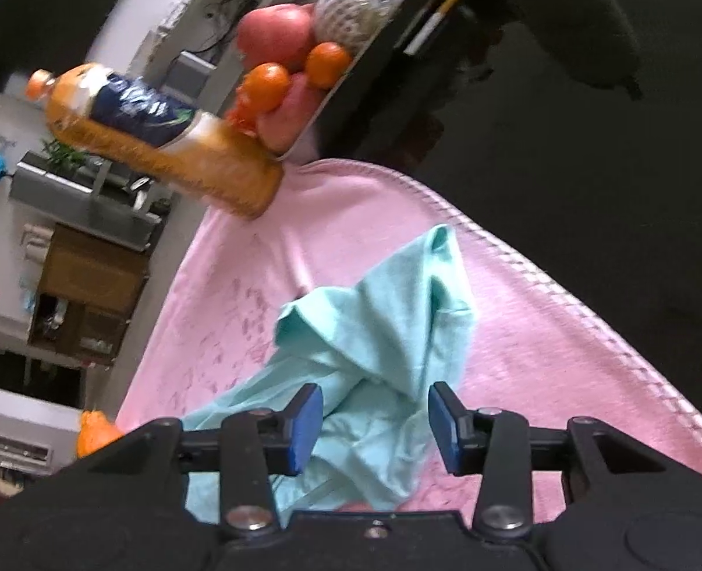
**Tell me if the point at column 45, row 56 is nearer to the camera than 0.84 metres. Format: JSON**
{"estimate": false}

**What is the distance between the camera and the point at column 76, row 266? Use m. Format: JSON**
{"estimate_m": 2.06}

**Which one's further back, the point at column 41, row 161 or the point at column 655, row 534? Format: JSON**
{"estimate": "point at column 41, row 161"}

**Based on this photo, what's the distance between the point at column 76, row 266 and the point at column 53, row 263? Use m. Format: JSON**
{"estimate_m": 0.15}

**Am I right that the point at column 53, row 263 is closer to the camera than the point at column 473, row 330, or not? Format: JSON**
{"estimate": false}

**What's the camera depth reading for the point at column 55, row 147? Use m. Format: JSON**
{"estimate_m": 1.91}

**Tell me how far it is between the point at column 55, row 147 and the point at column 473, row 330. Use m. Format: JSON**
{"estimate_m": 2.53}

